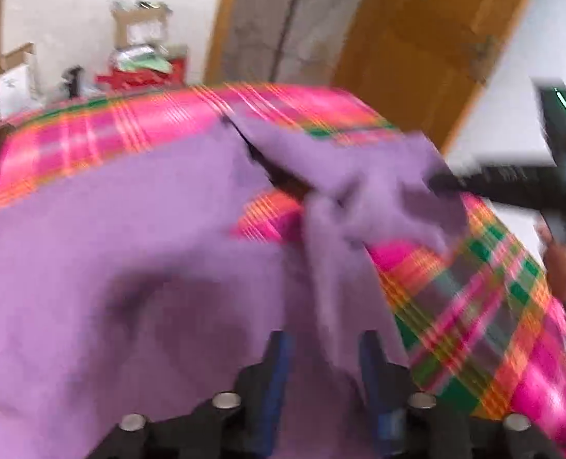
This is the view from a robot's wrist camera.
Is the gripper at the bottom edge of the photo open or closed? The gripper is open, with a gap between its two fingers.
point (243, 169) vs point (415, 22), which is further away Point (415, 22)
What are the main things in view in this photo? A purple cloth, a bright plaid cover beneath it, a wooden door, some boxes and clutter in the background, gripper fingers at the bottom and a black device at the right.
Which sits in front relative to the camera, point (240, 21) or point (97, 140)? Point (97, 140)
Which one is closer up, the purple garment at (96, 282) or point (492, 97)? The purple garment at (96, 282)
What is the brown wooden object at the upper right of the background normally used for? It is a door, used for entering or closing off a room.
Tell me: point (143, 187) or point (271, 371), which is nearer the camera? Point (271, 371)
